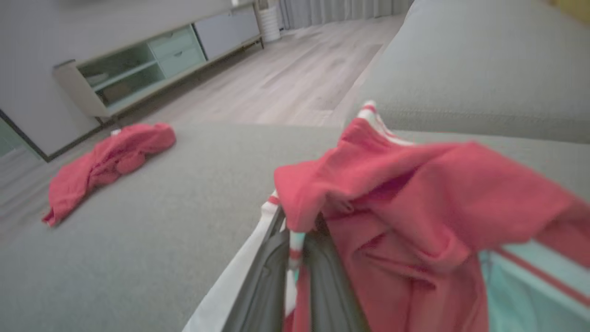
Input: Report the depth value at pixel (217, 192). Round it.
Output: 30 centimeters
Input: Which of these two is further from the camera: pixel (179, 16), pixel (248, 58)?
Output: pixel (248, 58)
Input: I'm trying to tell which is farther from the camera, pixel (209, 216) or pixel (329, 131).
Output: pixel (329, 131)
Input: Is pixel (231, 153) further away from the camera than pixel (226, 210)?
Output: yes
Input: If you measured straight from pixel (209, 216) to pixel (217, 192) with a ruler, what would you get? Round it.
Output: 4 centimeters
